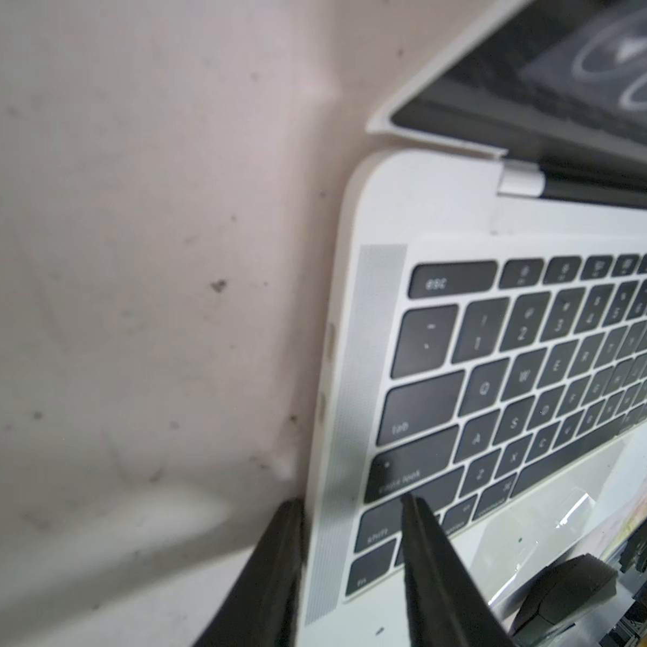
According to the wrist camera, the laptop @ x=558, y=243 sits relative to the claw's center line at 6.2 centimetres up.
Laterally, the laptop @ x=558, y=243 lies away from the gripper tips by 5.1 centimetres to the right.
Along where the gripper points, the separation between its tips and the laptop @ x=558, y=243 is 2.6 centimetres.
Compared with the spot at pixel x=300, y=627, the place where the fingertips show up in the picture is higher.
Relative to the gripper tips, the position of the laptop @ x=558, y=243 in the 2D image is higher.
